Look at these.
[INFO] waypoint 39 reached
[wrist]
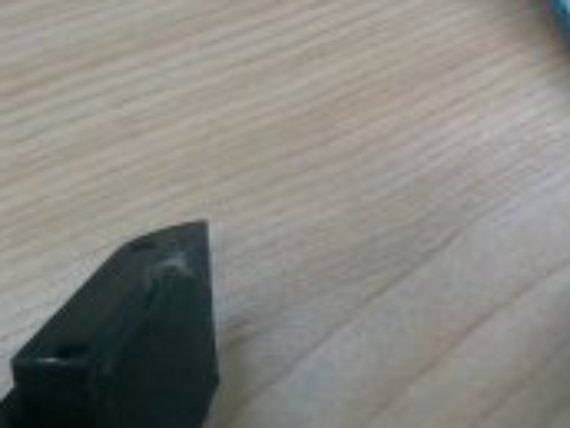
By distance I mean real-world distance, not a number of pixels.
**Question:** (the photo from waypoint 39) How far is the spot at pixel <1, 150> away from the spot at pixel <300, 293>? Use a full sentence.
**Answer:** The 3D distance between the spot at pixel <1, 150> and the spot at pixel <300, 293> comes to 6.0cm.

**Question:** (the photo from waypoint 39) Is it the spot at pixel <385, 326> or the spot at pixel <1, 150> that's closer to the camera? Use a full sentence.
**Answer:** Weighing the spot at pixel <385, 326> against the spot at pixel <1, 150> for camera distance, the nearer is the spot at pixel <385, 326>.

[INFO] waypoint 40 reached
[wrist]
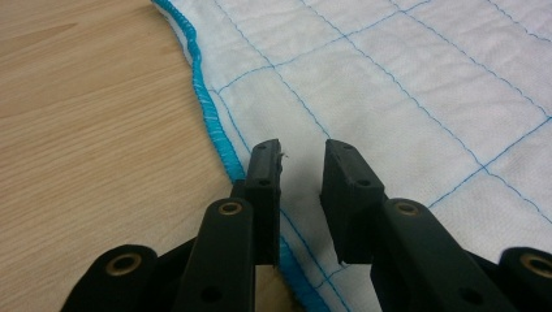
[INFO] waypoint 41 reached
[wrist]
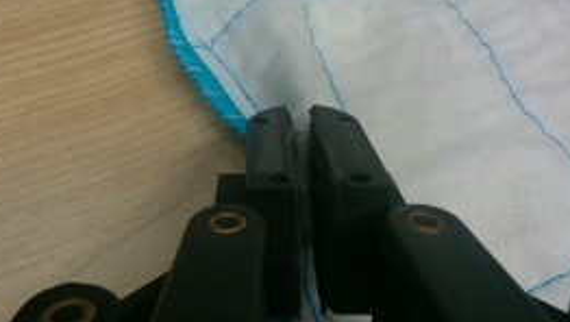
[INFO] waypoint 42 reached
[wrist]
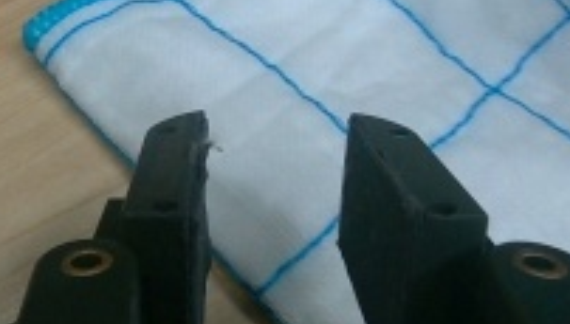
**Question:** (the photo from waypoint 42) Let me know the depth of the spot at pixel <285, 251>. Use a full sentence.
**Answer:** The distance from the camera to the spot at pixel <285, 251> is 13.0cm.

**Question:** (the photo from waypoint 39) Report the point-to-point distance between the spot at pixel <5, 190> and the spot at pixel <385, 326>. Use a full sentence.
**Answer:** The estimated distance from the spot at pixel <385, 326> to the spot at pixel <5, 190> is 6.8cm.

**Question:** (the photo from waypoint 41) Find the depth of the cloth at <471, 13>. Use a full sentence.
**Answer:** The z-distance from the camera to the cloth at <471, 13> is 14.5cm.

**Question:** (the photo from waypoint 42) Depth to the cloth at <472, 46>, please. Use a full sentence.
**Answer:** The camera sees the cloth at <472, 46> at a depth of 17.5cm.

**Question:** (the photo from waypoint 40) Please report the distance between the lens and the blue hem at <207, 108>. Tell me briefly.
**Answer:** The blue hem at <207, 108> is at a depth of 13.3cm.

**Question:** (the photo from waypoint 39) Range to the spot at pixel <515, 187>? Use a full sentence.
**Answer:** In camera coordinates, the spot at pixel <515, 187> has a depth of 11.7cm.

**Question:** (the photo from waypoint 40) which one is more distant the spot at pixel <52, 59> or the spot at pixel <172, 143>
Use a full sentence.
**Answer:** Out of the spot at pixel <52, 59> and the spot at pixel <172, 143>, the one further from the camera is the spot at pixel <52, 59>.

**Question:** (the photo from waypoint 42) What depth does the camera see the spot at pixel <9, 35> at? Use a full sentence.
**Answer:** The estimated depth of the spot at pixel <9, 35> from the camera is 15.9cm.

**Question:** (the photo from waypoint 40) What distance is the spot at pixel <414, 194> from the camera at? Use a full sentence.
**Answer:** The spot at pixel <414, 194> has a depth from the camera of 11.1cm.

